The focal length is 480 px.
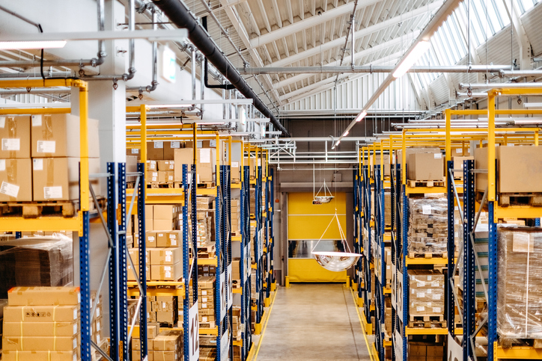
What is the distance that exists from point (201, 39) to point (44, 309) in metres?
3.67

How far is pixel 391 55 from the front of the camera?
1791 centimetres

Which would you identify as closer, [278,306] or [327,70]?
[327,70]

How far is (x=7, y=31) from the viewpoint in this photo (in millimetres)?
4680

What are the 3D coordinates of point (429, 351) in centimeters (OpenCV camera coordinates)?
(316, 342, 957)

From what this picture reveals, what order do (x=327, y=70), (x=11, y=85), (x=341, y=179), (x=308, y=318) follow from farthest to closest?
(x=341, y=179)
(x=308, y=318)
(x=327, y=70)
(x=11, y=85)

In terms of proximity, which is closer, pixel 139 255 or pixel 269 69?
pixel 139 255

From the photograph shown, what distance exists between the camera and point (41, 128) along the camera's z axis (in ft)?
14.4

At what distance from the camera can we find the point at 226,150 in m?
13.1

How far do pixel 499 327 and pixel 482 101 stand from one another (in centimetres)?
1194

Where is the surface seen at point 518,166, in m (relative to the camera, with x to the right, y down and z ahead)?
(2.57, -0.15, 4.99)

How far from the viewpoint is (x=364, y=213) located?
56.9ft

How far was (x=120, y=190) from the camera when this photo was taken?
5.13 meters

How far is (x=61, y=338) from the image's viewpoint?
4375 millimetres

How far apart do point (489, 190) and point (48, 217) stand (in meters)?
4.31

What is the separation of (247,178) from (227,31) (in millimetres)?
4584

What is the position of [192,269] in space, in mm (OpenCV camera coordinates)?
(-1343, 1515, 8164)

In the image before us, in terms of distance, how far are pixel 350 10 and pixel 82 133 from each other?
7296mm

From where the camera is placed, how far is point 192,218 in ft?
26.5

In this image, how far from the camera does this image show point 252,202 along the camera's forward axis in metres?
15.9

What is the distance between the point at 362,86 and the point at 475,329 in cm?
1677

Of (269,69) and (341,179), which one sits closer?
(269,69)

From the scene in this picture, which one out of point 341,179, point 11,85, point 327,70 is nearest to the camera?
point 11,85
